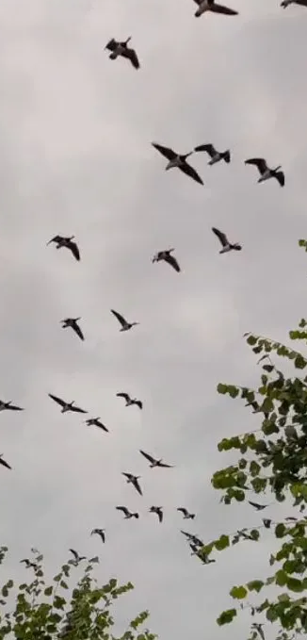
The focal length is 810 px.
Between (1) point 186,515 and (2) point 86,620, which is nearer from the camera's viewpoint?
(2) point 86,620

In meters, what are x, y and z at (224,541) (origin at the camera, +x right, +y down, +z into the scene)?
(0.70, 2.19, 7.99)

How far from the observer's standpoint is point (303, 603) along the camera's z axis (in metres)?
7.28

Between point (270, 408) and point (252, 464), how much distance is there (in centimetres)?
94

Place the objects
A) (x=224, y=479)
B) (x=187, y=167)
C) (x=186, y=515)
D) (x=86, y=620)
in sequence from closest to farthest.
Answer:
1. (x=224, y=479)
2. (x=86, y=620)
3. (x=187, y=167)
4. (x=186, y=515)

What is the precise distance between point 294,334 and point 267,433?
180 cm

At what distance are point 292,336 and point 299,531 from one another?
3601mm

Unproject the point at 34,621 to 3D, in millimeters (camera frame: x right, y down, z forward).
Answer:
(-2463, 6230, 16689)

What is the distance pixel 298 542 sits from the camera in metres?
7.39

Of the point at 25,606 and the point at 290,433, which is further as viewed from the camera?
the point at 25,606

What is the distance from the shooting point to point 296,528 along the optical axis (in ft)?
24.8

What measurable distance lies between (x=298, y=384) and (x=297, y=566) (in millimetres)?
2754

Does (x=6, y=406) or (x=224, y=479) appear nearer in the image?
(x=224, y=479)

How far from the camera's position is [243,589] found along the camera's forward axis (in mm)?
7285

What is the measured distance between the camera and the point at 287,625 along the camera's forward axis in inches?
297

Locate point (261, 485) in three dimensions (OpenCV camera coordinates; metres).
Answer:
(1.17, 1.80, 8.76)

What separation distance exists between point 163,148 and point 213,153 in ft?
4.18

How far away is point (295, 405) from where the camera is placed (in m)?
9.54

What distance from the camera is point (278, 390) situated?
31.7 ft

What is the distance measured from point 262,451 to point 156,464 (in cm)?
1911

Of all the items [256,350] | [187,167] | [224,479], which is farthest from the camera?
[187,167]

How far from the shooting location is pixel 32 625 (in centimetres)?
1667

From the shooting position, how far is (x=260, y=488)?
877 cm
